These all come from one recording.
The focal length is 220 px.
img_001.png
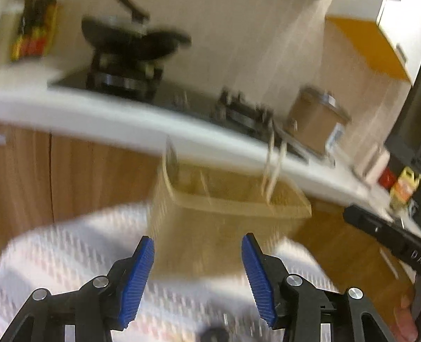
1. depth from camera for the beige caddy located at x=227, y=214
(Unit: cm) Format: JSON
{"answer_cm": 20}
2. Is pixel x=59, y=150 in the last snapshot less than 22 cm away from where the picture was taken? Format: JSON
{"answer": false}
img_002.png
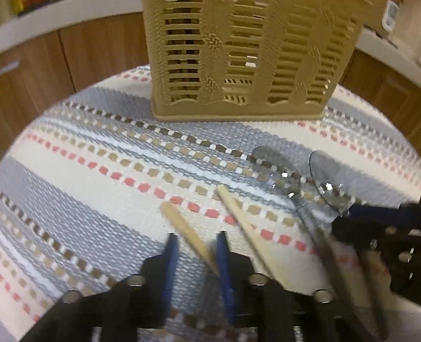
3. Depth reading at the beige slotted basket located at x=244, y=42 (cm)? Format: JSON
{"answer_cm": 14}
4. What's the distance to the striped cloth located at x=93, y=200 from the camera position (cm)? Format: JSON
{"answer_cm": 14}
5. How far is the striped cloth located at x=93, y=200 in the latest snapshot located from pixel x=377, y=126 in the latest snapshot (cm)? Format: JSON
{"answer_cm": 34}
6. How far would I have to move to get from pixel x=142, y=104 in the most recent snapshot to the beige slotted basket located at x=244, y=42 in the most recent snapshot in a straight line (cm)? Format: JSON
{"answer_cm": 12}
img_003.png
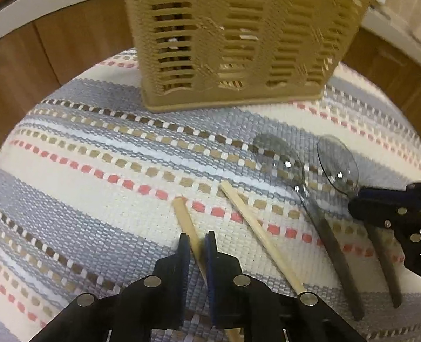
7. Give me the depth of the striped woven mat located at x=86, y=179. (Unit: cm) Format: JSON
{"answer_cm": 14}
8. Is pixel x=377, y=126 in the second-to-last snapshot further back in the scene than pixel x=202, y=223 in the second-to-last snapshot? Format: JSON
{"answer": true}
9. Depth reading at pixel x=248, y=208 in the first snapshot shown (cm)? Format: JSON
{"answer_cm": 20}
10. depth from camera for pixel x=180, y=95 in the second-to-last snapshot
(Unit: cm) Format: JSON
{"answer_cm": 17}
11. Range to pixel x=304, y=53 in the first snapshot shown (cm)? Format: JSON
{"answer_cm": 91}
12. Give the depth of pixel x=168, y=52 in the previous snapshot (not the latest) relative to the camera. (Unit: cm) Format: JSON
{"answer_cm": 14}
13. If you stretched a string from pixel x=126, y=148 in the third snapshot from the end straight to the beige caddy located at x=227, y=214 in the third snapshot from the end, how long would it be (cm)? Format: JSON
{"answer_cm": 26}
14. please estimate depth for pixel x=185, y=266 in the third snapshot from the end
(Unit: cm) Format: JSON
{"answer_cm": 24}
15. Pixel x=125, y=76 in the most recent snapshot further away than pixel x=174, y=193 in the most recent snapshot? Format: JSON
{"answer": true}
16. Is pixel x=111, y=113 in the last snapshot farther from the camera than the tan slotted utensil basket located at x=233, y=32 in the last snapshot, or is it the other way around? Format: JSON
{"answer": "pixel x=111, y=113 in the last snapshot"}
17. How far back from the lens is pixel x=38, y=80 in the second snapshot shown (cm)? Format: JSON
{"answer_cm": 31}
